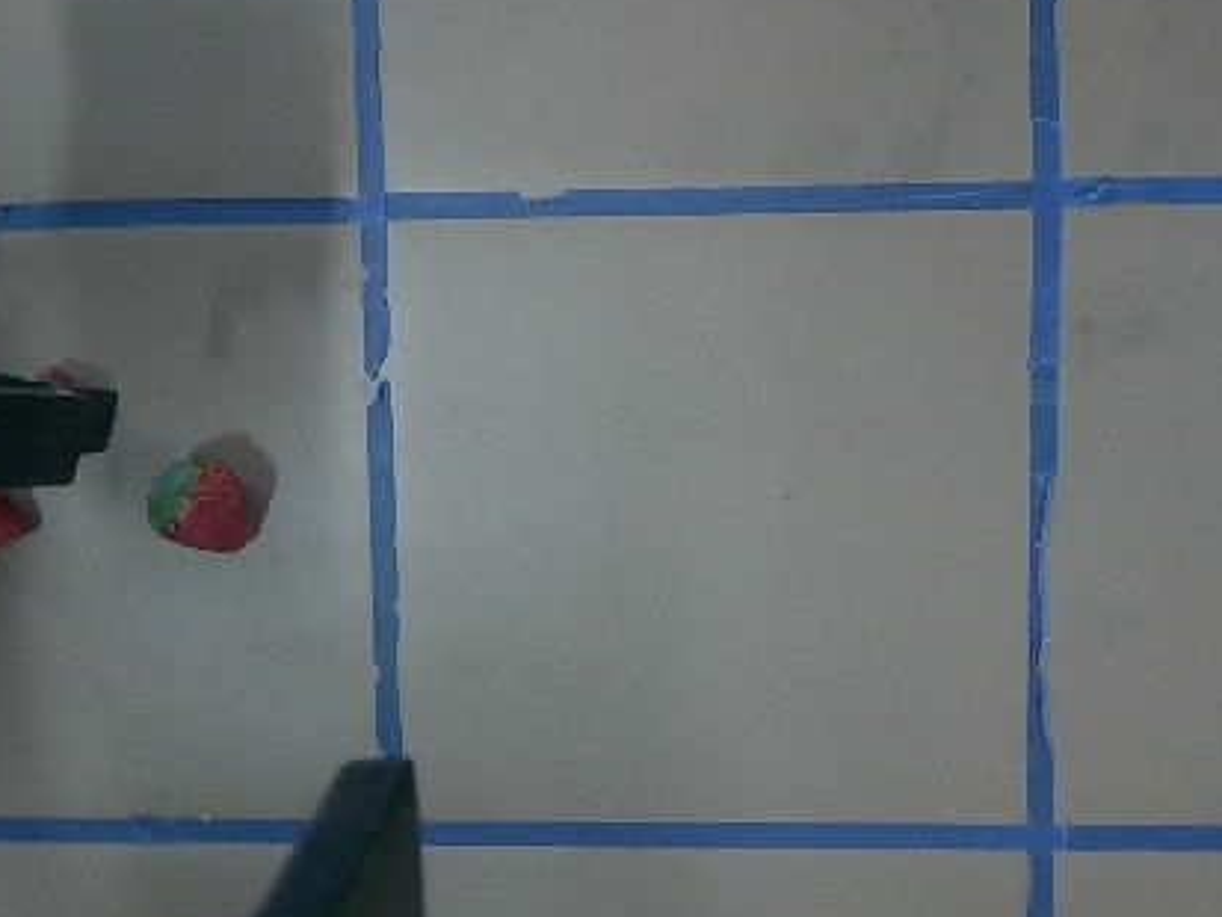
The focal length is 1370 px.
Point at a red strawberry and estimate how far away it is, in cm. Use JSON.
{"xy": [202, 510], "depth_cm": 48.2}
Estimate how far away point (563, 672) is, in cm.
50.8
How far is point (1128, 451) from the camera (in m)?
0.492
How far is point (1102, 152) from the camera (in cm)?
48.4
